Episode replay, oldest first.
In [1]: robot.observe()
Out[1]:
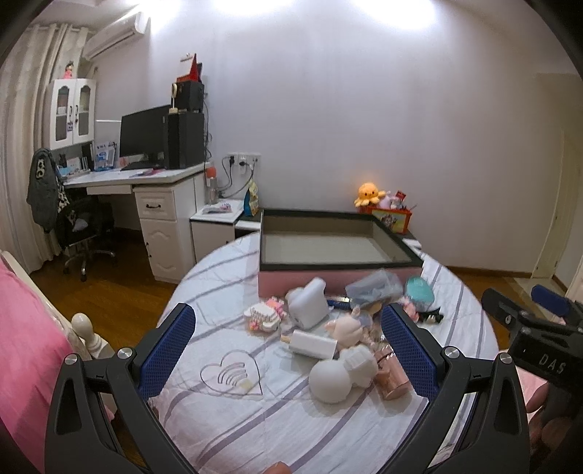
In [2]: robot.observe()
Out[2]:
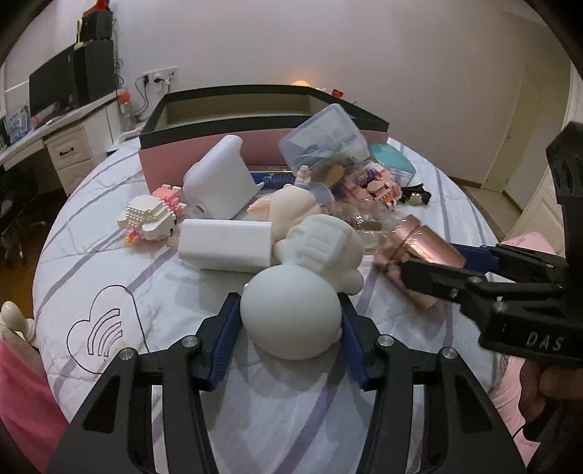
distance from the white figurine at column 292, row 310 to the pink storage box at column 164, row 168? Somewhere around 17.1 centimetres.
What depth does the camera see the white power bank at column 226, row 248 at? The white power bank at column 226, row 248 sits about 10.9 centimetres away.
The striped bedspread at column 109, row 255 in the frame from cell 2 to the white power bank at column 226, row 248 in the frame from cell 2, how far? Roughly 10.3 centimetres.
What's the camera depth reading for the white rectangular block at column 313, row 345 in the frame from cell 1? 22.3 centimetres from the camera.
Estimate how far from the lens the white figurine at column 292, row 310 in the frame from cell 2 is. It's 8.5 centimetres away.
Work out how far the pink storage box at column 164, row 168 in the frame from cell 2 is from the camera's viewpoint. Its depth is about 17.5 centimetres.
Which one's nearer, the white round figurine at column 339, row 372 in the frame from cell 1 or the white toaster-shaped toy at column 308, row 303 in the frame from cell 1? It's the white round figurine.
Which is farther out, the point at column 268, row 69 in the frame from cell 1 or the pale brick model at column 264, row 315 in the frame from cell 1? The point at column 268, row 69 in the frame from cell 1 is the more distant one.
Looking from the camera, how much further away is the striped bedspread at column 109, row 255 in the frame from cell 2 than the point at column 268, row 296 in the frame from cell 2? About 4.0 centimetres further away.
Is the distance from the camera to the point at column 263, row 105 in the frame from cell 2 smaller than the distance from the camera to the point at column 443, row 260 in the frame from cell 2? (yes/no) No.
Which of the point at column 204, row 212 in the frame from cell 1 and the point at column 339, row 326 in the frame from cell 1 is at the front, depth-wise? I'd say the point at column 339, row 326 in the frame from cell 1.
